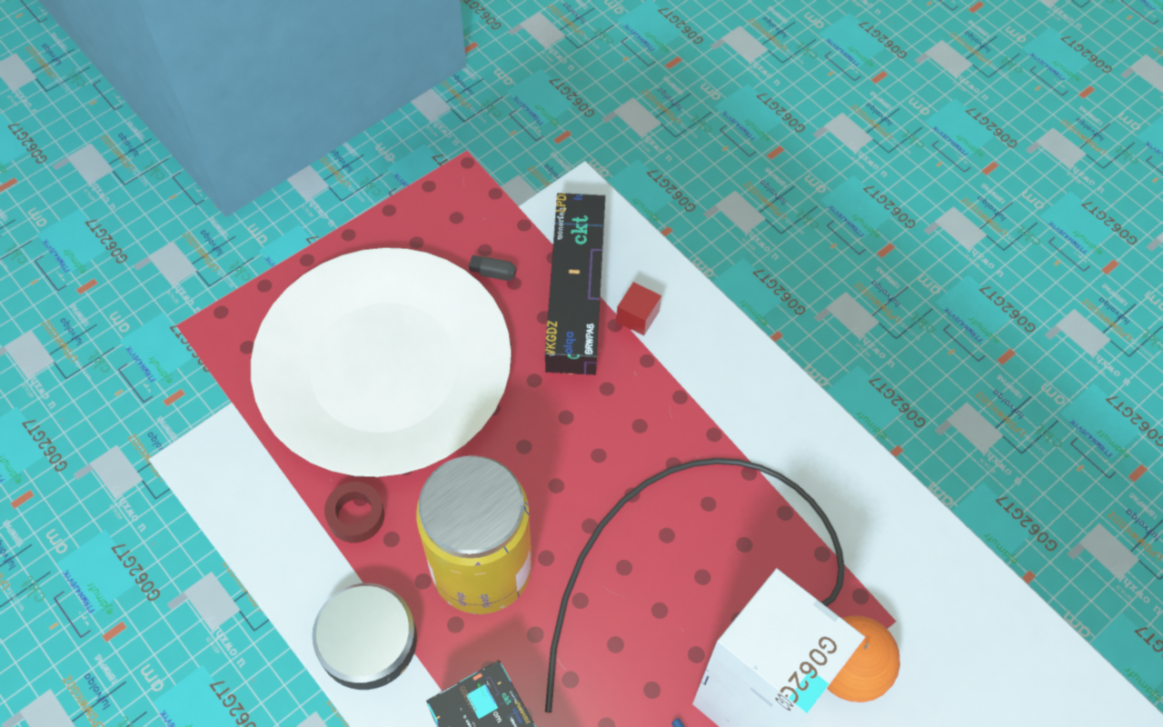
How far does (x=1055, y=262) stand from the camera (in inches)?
91.60

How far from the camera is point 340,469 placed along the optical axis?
115.1 cm

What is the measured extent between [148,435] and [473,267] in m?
1.095

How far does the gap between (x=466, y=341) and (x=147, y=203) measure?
1.350 m

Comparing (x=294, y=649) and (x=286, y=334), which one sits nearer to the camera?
(x=294, y=649)

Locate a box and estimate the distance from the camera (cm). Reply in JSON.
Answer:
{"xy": [575, 284], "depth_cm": 122.6}

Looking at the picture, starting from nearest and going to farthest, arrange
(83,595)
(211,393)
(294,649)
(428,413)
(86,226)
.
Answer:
(294,649), (428,413), (83,595), (211,393), (86,226)

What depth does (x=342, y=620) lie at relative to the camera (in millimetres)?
1073

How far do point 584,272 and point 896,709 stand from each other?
0.486 meters

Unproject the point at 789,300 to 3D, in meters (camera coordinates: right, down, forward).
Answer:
(0.370, -0.113, 2.281)

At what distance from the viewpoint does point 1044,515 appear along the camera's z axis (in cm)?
209.6

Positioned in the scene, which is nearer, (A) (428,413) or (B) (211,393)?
(A) (428,413)

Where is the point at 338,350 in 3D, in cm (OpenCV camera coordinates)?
(-23.3, -1.3, 122.8)

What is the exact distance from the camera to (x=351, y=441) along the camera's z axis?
1.179 m

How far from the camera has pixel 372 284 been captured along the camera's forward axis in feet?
4.121

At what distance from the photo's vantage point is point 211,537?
1.143 metres

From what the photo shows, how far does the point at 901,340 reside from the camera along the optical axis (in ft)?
7.368

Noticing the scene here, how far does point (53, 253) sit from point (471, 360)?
1.388 m
